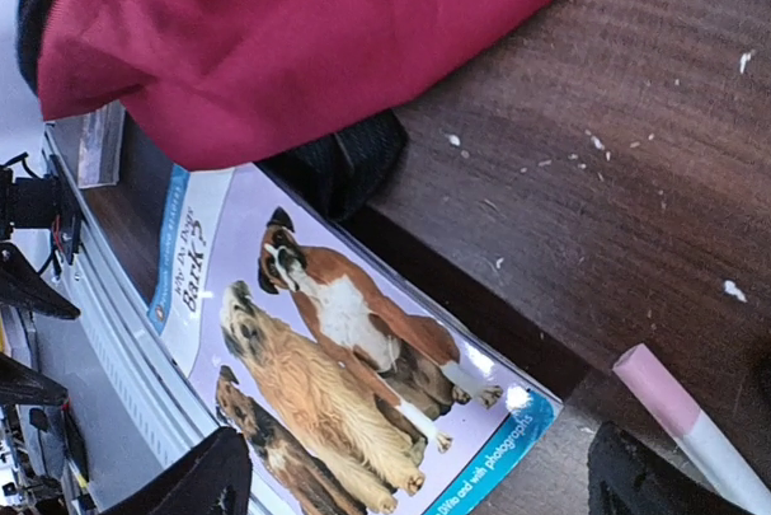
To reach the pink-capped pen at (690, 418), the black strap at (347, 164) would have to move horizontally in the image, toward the right.
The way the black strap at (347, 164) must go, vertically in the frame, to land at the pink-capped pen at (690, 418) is down.
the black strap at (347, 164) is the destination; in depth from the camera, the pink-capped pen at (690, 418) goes farther
